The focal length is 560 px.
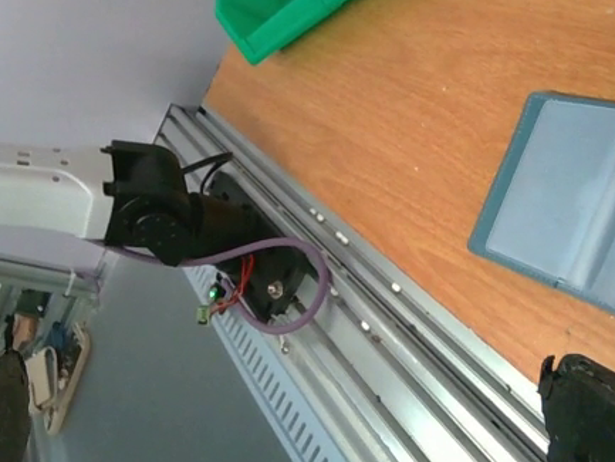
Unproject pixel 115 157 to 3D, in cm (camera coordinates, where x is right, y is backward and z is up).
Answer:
(-15.6, -44.4, 6.0)

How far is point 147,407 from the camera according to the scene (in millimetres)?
619

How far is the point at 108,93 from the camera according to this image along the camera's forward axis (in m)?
0.72

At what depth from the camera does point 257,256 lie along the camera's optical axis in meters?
0.51

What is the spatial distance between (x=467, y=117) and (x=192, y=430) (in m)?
0.38

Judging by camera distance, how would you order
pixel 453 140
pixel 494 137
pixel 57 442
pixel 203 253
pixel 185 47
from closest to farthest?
pixel 494 137 → pixel 453 140 → pixel 203 253 → pixel 185 47 → pixel 57 442

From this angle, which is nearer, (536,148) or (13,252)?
(536,148)

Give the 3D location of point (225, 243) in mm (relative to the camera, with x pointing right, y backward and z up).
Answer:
(-74, -499, -11)

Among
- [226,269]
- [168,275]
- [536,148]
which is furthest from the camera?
[168,275]

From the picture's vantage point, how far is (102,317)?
77.3 cm

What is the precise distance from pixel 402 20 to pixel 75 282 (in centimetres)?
59.7

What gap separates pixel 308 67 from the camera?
0.54m

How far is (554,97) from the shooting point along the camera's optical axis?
1.069ft

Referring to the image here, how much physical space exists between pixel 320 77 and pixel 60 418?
23.69 inches

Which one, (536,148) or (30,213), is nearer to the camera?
(536,148)

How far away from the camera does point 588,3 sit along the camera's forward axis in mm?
328

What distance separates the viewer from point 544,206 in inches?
12.42

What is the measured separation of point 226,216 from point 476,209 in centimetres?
22.7

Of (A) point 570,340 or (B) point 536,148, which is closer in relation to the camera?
(A) point 570,340

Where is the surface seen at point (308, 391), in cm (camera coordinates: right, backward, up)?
(0.1, -43.4, -12.1)

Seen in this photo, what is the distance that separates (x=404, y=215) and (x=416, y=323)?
0.250ft

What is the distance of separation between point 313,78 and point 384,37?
3.54 inches

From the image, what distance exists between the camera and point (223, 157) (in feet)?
1.88
